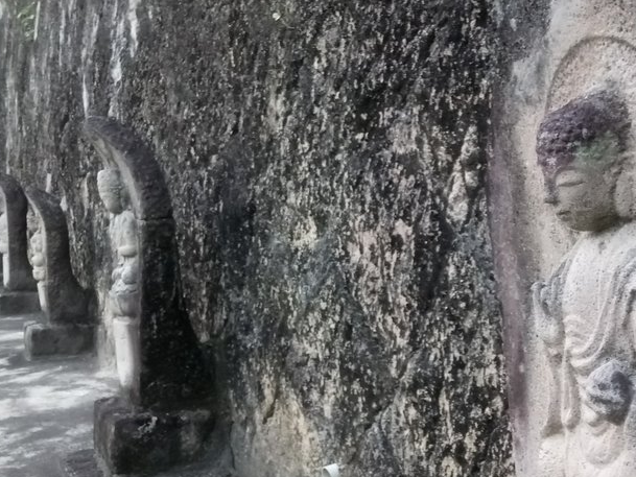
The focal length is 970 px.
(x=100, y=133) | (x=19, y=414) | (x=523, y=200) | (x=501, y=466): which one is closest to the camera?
(x=523, y=200)

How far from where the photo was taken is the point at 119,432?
3.75 metres

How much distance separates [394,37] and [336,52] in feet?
1.20

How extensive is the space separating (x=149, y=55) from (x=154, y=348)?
1821 mm

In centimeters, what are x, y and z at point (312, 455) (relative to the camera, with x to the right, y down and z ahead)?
(-2, 71, 313)

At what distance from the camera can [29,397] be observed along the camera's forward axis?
18.1 feet

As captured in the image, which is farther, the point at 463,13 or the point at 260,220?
the point at 260,220

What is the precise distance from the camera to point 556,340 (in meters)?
1.64

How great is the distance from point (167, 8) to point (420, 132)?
8.68 ft

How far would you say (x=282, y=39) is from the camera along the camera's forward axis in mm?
3363

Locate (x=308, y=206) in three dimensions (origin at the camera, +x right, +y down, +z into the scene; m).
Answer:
(-0.03, -0.10, 3.15)

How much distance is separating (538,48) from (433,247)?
82 cm

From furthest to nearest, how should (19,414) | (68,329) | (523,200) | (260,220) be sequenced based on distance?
(68,329)
(19,414)
(260,220)
(523,200)

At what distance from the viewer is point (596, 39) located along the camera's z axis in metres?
1.55

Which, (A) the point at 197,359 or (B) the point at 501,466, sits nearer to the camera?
(B) the point at 501,466

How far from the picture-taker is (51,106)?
8596mm

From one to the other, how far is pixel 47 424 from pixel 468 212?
3.27m

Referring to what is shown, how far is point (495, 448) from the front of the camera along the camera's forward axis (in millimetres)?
2205

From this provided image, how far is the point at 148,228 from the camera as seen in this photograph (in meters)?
4.00

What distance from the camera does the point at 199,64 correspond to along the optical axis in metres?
4.24

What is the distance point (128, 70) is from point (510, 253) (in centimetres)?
409

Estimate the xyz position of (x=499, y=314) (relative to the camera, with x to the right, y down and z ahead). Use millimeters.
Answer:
(409, 172, 2174)

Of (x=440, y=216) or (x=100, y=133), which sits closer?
(x=440, y=216)
